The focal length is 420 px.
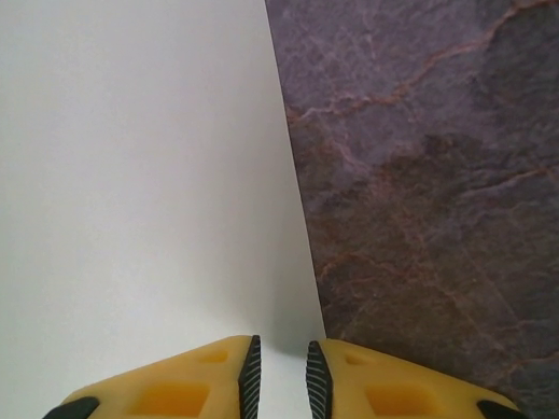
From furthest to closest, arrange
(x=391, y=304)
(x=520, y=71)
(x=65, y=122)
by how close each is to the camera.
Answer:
1. (x=65, y=122)
2. (x=391, y=304)
3. (x=520, y=71)

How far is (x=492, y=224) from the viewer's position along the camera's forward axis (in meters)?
0.064

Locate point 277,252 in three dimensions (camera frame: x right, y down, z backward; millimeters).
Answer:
(0, 9, -88)

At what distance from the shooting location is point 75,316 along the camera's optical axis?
132 mm

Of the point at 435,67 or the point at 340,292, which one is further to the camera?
the point at 340,292

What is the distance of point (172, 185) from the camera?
96 mm

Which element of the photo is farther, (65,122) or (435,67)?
(65,122)

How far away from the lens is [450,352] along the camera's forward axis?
0.075 m

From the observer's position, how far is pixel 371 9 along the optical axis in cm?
6.2

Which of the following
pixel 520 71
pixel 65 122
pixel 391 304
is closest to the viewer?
pixel 520 71

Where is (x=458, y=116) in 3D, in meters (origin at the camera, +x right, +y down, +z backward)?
(0.026, -0.014, -0.061)

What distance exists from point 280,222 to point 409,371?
0.036 meters

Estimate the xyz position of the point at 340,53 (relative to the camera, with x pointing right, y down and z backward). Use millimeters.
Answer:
(10, -25, -67)

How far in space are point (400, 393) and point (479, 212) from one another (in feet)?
0.110

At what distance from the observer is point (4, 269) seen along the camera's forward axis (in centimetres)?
14.7

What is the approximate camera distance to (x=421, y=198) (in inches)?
2.69

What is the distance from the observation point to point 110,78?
3.77 inches

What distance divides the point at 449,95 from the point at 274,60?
0.030m

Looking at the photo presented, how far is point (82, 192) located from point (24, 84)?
33 mm

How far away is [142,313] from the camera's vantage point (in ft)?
0.382

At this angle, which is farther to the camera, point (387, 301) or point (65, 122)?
point (65, 122)

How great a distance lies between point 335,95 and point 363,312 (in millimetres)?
42

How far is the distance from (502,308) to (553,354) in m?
0.010
